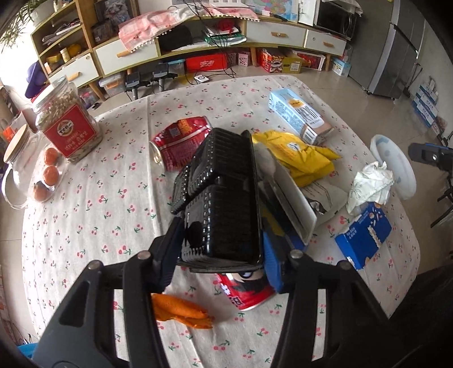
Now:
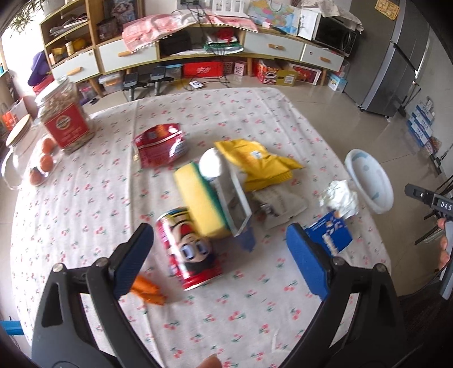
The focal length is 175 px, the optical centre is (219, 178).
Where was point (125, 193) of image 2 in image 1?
[148, 202]
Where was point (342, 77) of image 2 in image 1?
[346, 62]
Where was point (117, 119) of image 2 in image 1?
[126, 118]
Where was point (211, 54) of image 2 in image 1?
[214, 46]
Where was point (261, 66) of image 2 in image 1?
[265, 55]
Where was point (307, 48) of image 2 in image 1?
[309, 34]
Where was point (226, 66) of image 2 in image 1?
[230, 58]
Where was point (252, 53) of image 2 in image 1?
[256, 42]
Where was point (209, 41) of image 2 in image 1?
[211, 33]
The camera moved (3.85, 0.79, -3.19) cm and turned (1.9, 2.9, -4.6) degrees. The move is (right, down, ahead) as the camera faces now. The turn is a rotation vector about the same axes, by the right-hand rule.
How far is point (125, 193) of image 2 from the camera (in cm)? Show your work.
Match in image 1: (148, 202)
Lens distortion: too large to triangulate
Depth ≈ 23.4 cm
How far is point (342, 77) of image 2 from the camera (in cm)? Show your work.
Match in image 1: (346, 62)
Lens distortion: too large to triangulate
Depth ≈ 114.9 cm
